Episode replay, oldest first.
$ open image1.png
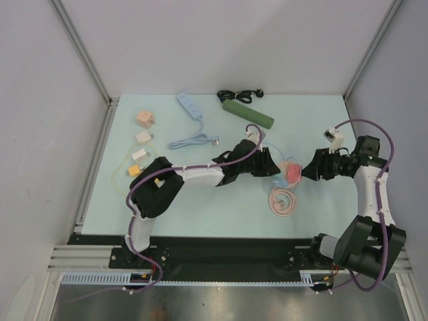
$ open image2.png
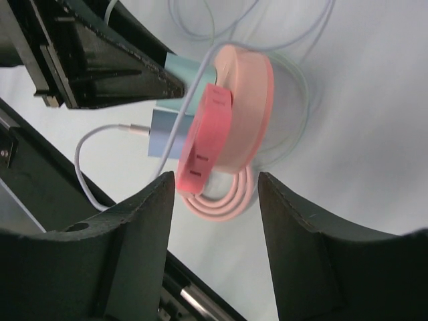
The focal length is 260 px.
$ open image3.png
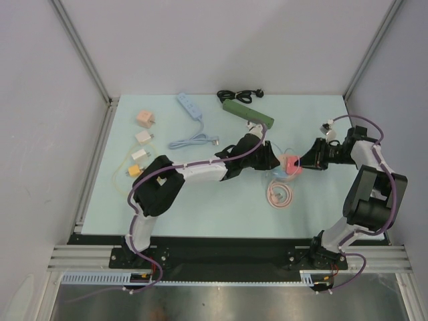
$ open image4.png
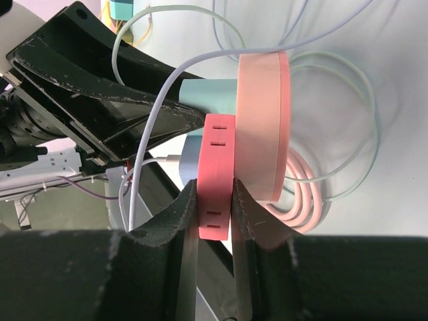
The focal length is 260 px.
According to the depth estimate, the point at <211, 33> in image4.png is 38.5 cm from the camera.
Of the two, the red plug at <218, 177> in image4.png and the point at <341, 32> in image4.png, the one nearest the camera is the red plug at <218, 177> in image4.png.
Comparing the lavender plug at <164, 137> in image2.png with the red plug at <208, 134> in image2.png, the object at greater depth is the lavender plug.
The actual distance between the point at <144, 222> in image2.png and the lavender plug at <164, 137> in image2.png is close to 12.5 cm.
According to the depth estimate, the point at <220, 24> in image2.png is 33.5 cm from the camera.
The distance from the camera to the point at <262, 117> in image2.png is 18.0 cm.
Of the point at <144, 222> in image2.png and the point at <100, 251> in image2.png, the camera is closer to the point at <100, 251> in image2.png.
